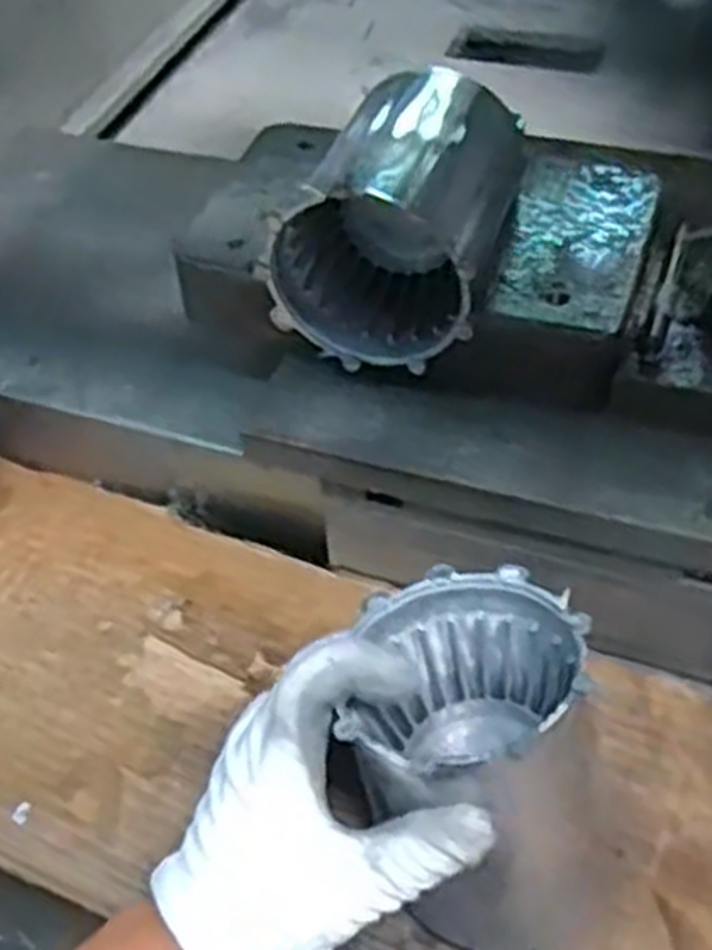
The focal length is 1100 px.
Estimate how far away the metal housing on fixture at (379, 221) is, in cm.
51.6
